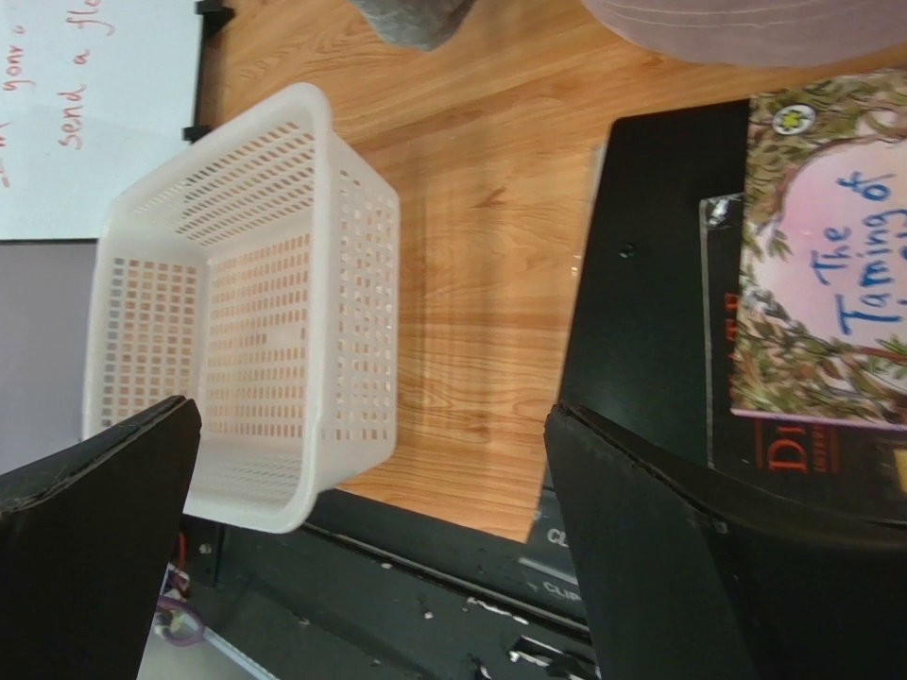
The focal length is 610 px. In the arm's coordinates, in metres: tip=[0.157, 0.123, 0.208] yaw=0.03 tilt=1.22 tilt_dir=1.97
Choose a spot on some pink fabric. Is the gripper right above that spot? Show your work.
Pink fabric: at (747, 41)
Going straight down, the gripper lands at: (671, 426)
Gap right in the image ≈ 0.057 m
Gap up in the image ≈ 0.162 m
Image right, in the arm's axes = (cos(yaw), sin(yaw)) = (cos(0.03), sin(0.03)) = (1.000, 0.030)
Image up, in the arm's axes = (-sin(yaw), cos(yaw)) = (-0.030, 1.000)
Move = gap right × image right + gap up × image up = 0.057 × (1.000, 0.030) + 0.162 × (-0.030, 1.000) = (0.052, 0.164) m
Goal = tip + move = (0.157, 0.123) + (0.052, 0.164) = (0.209, 0.287) m
Distance to move = √(0.052² + 0.164²) = 0.172 m
Lined up (within 0.02 m)? 0.172 ≥ 0.02, so no
